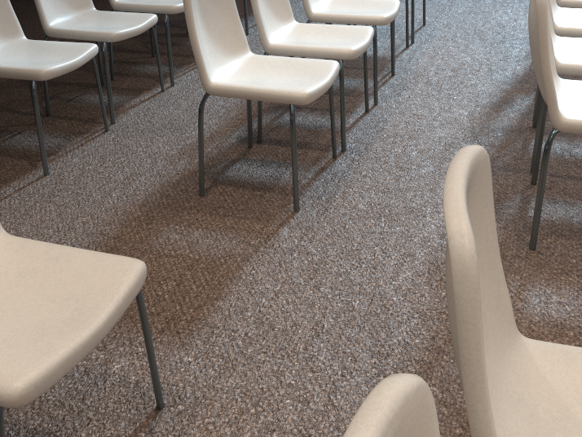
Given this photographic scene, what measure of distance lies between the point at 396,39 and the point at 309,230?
263 cm

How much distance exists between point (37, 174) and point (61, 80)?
136 cm

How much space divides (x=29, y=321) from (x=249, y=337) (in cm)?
78

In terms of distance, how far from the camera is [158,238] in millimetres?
2666

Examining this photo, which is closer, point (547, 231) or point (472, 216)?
point (472, 216)

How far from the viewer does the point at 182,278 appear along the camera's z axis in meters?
2.44

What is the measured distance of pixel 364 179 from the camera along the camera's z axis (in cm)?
302

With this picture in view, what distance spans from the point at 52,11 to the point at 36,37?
5.64 feet

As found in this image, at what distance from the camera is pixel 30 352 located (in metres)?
1.41

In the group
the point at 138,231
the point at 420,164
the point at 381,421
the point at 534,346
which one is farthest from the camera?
the point at 420,164

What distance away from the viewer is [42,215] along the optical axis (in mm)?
2843

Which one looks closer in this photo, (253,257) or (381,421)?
(381,421)

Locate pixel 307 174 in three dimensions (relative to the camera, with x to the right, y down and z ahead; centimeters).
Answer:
(7, -19, 308)

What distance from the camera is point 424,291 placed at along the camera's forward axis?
2.34 meters

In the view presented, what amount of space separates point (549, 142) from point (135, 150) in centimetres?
188

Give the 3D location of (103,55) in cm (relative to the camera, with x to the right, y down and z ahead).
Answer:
(-94, -81, 350)

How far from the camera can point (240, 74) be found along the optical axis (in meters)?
2.88

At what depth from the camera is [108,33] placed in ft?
11.4

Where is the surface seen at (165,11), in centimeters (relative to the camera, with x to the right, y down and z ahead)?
(-73, -118, 397)

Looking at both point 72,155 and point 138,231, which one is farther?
point 72,155

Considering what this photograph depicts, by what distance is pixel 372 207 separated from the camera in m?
2.82

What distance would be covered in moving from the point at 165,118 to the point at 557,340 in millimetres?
2292

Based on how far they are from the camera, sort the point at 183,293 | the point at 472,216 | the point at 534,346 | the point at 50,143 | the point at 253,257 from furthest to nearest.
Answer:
the point at 50,143, the point at 253,257, the point at 183,293, the point at 534,346, the point at 472,216
